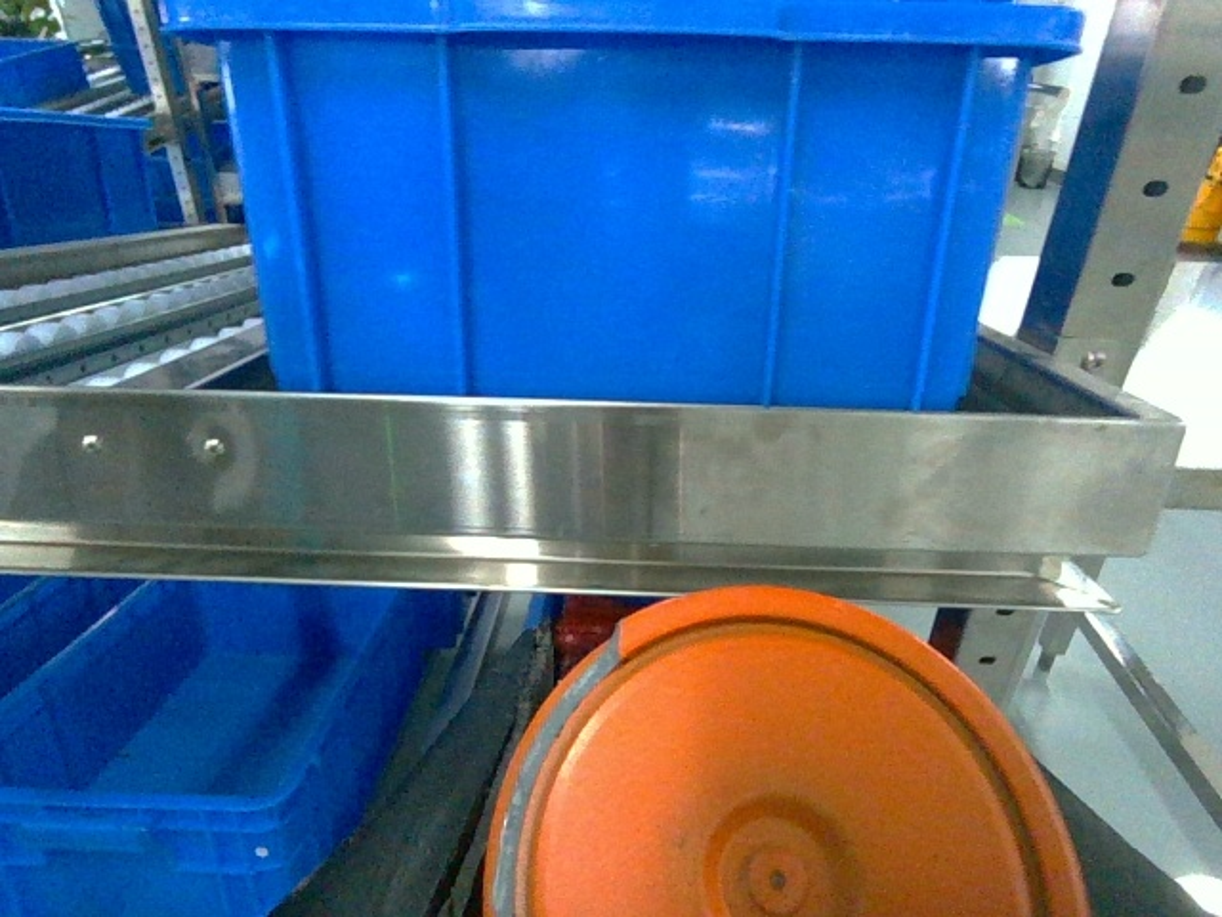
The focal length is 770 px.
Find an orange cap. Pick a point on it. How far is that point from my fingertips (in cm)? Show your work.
Where the fingertips would meet: pixel (694, 650), depth ≈ 10.1 cm
Orange cap: pixel (783, 763), depth ≈ 6.3 cm
Forward = object depth − fingertip depth = 6.3 − 10.1 = -3.8 cm
Right of the fingertips ≈ 0.4 cm
Down from the fingertips ≈ 0.1 cm
Total distance = √(forward² + right² + down²) = √((-3.8)² + 0.4² + 0.1²) = 3.8 cm
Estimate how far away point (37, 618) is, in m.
0.922
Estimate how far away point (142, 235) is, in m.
1.021
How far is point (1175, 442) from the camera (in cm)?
33.4
